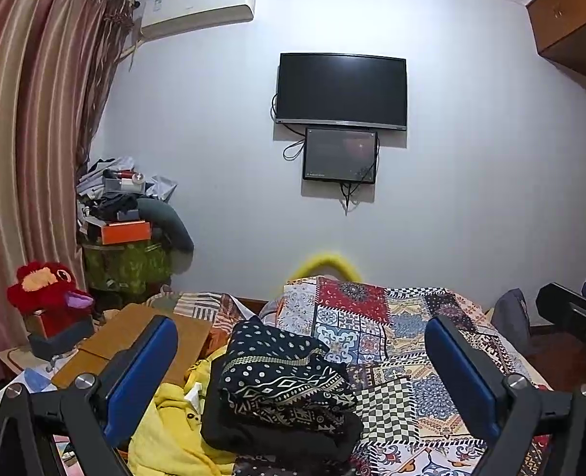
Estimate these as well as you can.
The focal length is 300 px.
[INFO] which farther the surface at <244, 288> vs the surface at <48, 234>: The surface at <244, 288>.
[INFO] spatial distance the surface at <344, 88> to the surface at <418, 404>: 5.0 feet.
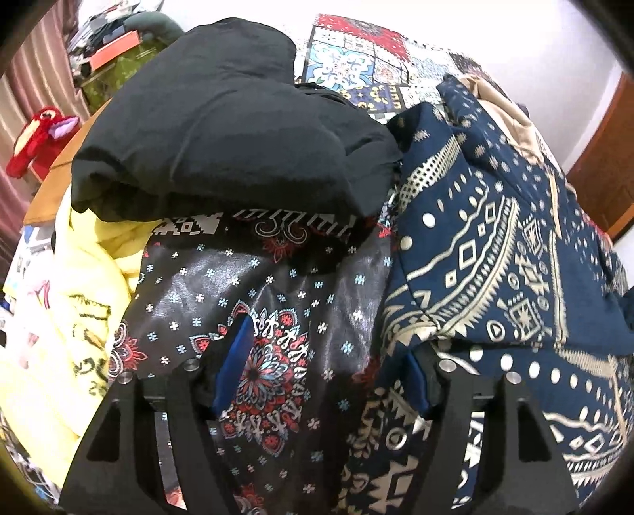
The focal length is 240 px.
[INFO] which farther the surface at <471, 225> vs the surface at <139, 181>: The surface at <471, 225>.
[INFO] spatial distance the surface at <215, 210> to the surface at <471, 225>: 0.6 feet.
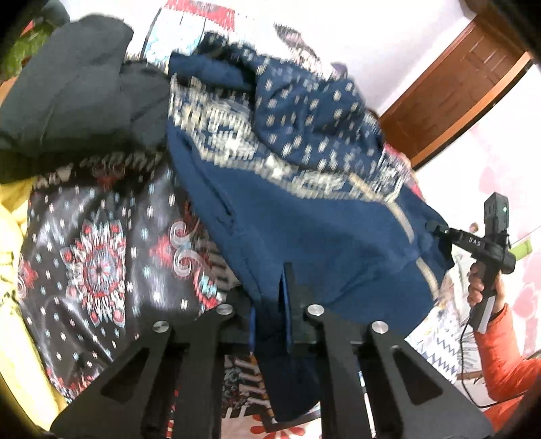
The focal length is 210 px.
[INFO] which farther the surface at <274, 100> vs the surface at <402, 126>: The surface at <402, 126>.
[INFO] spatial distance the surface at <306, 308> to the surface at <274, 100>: 0.7 feet.
